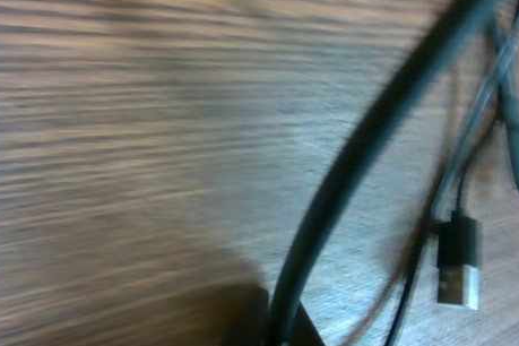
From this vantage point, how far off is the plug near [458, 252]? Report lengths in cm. About 12.9 cm.
